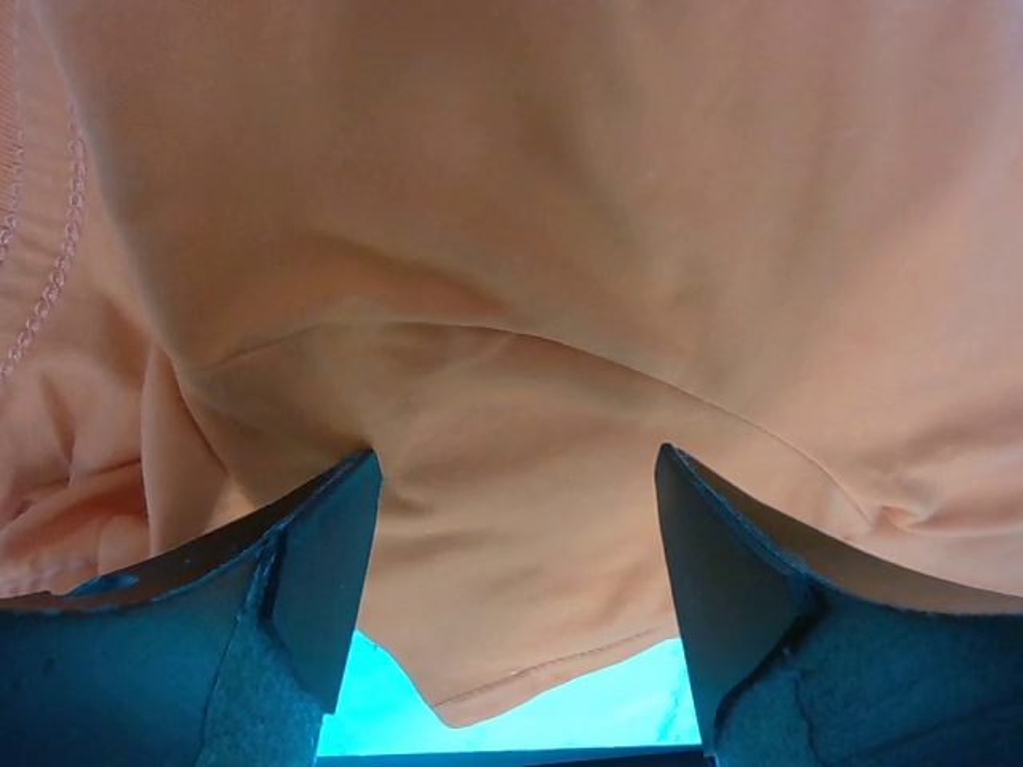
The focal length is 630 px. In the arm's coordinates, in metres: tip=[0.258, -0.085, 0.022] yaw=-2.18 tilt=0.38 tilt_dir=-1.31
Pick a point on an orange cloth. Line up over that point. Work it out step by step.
Orange cloth: pixel (513, 246)
Where the gripper would land: (507, 448)
Error right in the image ≈ 0.002 m
Error up in the image ≈ 0.054 m
Image right, in the arm's axes = (cos(yaw), sin(yaw)) = (cos(-2.18), sin(-2.18)) = (-0.572, -0.820)
Image up, in the arm's axes = (-sin(yaw), cos(yaw)) = (0.820, -0.572)
Move = error right * image right + error up * image up = 0.002 * (-0.572, -0.820) + 0.054 * (0.820, -0.572) = (0.043, -0.033) m
Goal = tip + move = (0.258, -0.085) + (0.043, -0.033) = (0.301, -0.118) m
Distance to move = sqrt(0.043^2 + (-0.033)^2) = 0.054 m
Lined up to begin with (within 0.02 m)? 0.054 >= 0.02, so no
